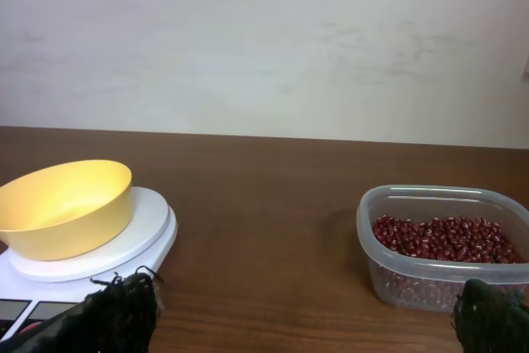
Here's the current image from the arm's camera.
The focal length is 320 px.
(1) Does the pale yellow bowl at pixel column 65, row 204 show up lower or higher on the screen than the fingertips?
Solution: higher
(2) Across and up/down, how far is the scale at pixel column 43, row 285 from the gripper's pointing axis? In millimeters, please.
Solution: left 232 millimeters, then down 129 millimeters
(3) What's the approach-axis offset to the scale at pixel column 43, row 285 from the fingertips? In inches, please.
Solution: about 5.3 inches
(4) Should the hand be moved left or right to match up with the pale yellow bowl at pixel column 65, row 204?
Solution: left
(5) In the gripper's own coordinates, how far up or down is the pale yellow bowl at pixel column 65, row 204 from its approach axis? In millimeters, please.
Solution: down 98 millimeters
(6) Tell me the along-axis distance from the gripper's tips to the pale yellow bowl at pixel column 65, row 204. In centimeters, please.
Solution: about 22.2 centimeters
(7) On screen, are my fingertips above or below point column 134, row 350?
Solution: above
